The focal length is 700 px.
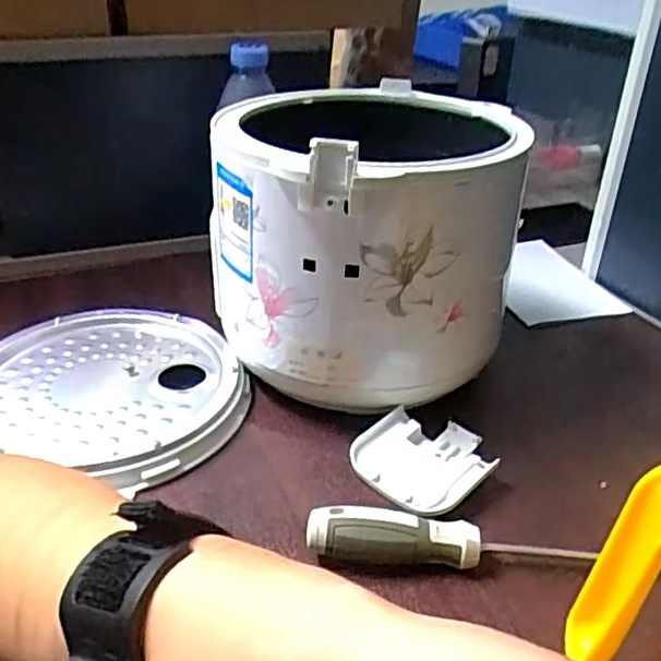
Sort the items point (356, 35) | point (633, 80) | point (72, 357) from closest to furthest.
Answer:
point (72, 357), point (633, 80), point (356, 35)

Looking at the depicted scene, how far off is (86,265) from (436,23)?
133.5cm

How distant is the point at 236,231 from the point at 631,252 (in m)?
0.41

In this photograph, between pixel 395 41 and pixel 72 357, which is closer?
pixel 72 357

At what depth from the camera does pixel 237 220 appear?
0.43 metres

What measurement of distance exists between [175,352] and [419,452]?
19.9 cm

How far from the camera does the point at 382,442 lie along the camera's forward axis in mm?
440

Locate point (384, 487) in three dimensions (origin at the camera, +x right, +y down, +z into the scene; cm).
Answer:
(3.2, 9.3, 41.7)

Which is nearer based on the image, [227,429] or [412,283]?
[412,283]

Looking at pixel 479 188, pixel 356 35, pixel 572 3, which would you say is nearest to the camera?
pixel 479 188

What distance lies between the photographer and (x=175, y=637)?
0.641ft

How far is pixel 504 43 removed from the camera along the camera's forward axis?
1.19 meters

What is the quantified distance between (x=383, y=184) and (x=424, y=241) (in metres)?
0.04

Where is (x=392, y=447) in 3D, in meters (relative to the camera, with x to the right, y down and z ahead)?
(0.038, 0.073, 0.438)

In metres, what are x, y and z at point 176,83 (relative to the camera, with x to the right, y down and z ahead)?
(-0.146, -0.233, 0.665)

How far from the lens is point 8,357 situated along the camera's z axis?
506 mm

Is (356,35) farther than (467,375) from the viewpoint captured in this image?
Yes

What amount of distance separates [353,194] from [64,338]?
10.94 inches

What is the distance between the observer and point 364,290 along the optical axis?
1.341ft

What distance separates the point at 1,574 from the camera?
24.3cm

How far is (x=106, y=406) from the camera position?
460 millimetres

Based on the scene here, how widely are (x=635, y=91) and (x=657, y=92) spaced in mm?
18

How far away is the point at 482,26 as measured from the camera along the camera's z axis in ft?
5.64
